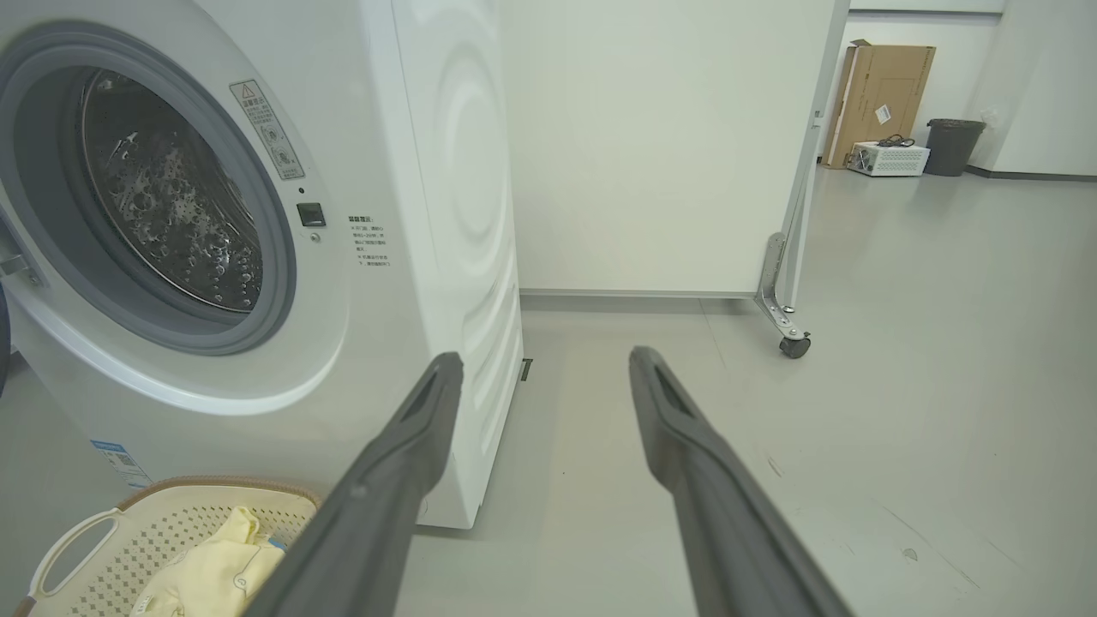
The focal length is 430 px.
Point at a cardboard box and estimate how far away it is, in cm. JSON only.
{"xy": [883, 95], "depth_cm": 241.7}
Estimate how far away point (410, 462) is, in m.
0.082
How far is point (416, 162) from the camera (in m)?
0.374
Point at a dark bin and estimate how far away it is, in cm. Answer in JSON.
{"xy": [951, 146], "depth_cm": 238.2}
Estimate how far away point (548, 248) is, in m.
1.042
